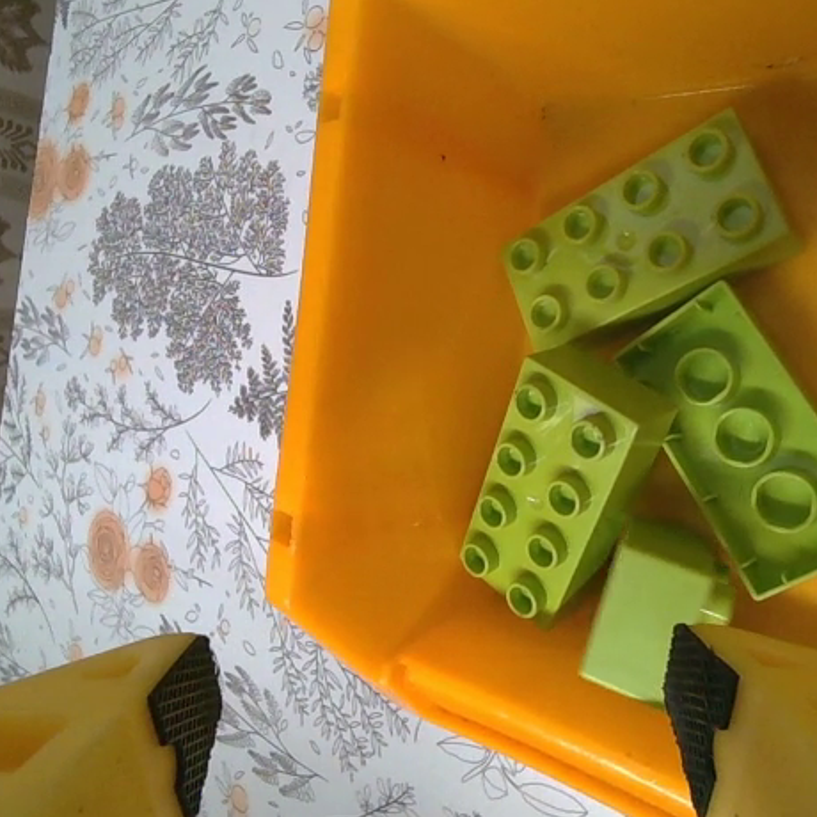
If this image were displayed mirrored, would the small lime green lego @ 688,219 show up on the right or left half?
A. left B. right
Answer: A. left
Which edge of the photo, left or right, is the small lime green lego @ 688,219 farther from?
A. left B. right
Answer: A. left
